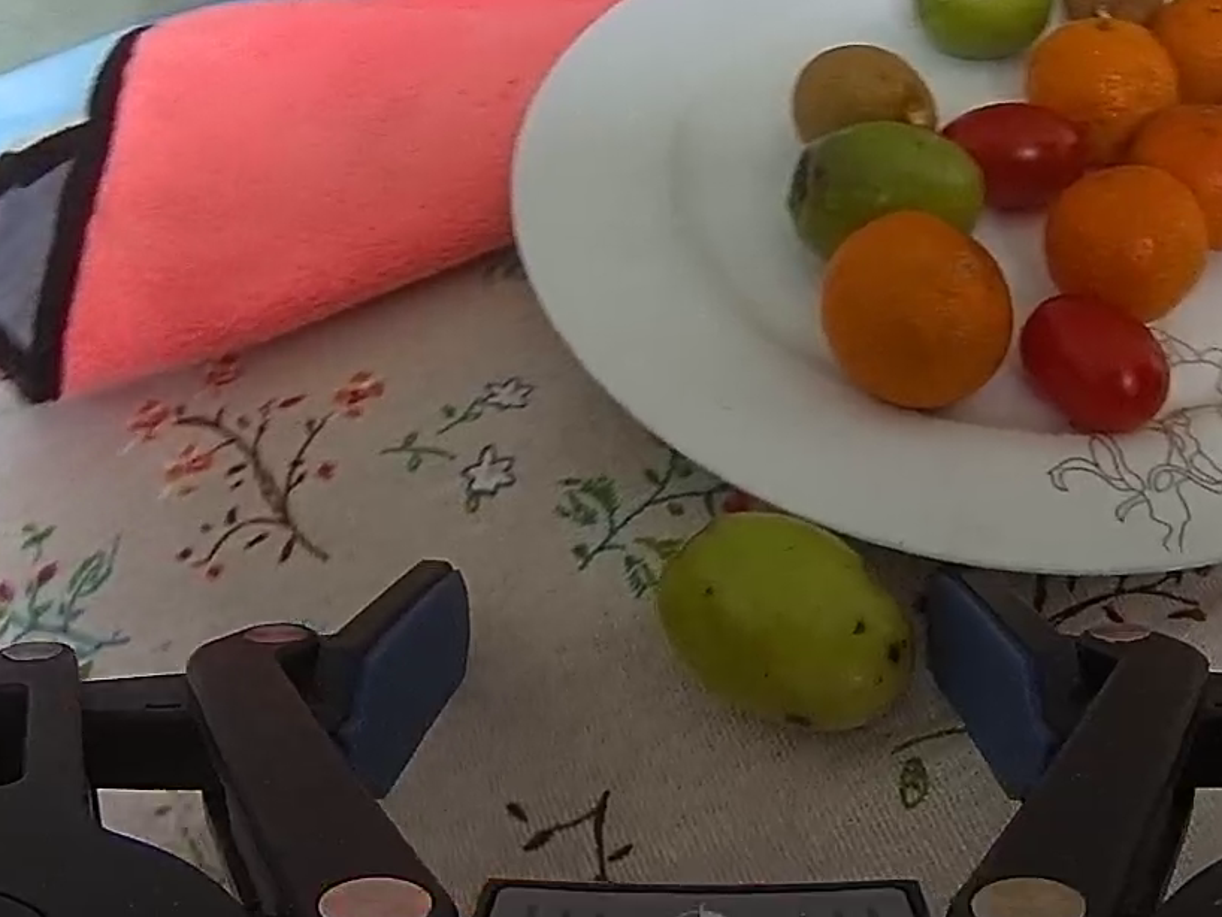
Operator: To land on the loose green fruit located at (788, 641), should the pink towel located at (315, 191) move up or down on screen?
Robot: down
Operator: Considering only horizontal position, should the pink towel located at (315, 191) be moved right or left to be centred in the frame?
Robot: right
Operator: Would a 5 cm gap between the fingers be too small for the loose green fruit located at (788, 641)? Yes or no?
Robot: no
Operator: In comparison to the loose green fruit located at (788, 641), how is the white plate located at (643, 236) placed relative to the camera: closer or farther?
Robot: farther
